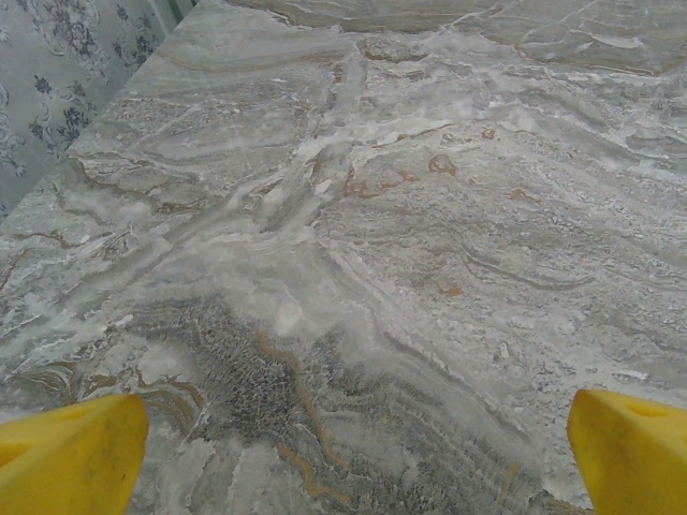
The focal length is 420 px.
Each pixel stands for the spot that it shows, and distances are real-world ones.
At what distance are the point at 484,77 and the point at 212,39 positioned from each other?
21.9cm

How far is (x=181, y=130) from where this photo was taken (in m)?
0.263

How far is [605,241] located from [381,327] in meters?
0.100

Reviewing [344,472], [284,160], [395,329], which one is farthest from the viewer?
[284,160]

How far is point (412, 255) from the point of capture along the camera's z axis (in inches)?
7.13

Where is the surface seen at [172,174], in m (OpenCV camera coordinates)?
(-0.100, -0.047, 0.237)

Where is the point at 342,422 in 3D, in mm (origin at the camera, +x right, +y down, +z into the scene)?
(-2, 56, 143)

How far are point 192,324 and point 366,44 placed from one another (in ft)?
0.756

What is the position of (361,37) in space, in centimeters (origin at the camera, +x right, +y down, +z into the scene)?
(0.9, -16.1, 30.5)

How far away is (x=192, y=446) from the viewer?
14.4cm

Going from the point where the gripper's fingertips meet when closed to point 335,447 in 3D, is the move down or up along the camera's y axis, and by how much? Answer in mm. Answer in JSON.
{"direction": "down", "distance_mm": 28}

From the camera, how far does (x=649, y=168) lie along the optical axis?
7.60 inches

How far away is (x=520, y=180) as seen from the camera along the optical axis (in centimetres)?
19.9

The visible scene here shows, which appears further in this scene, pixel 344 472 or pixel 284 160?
pixel 284 160

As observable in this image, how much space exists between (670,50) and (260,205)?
25.6cm

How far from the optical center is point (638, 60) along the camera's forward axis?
244 mm

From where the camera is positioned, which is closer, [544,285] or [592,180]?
[544,285]

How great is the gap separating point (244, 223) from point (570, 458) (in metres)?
0.163

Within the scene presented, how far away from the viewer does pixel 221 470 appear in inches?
5.46

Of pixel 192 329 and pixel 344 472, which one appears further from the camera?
pixel 192 329

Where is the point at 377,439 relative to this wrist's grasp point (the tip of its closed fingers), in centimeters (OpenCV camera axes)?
(0.8, 2.5, 4.5)

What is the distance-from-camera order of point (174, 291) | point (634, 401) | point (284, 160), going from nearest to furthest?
point (634, 401) → point (174, 291) → point (284, 160)

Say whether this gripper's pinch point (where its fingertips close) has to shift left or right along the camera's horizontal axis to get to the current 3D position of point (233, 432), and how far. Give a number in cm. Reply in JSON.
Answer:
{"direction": "left", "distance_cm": 4.1}

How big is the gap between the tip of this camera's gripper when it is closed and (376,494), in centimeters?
5.2

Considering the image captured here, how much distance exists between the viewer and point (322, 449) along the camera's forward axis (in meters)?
0.139

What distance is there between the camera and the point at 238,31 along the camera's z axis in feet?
1.107

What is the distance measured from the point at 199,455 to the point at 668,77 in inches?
11.71
